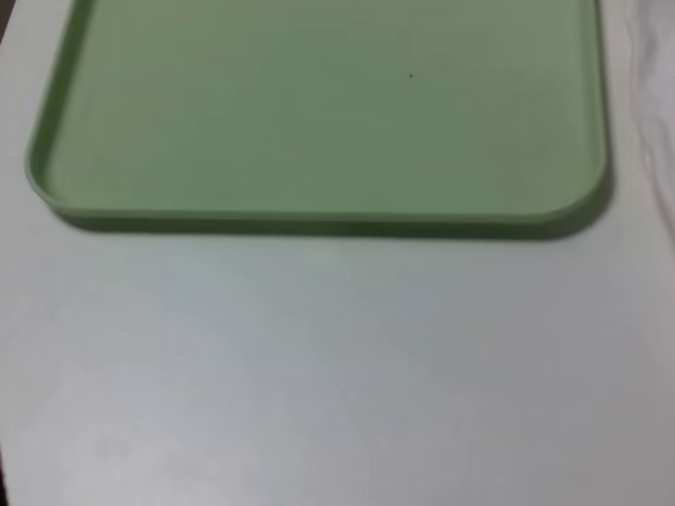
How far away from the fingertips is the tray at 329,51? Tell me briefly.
Estimated at 341 mm.
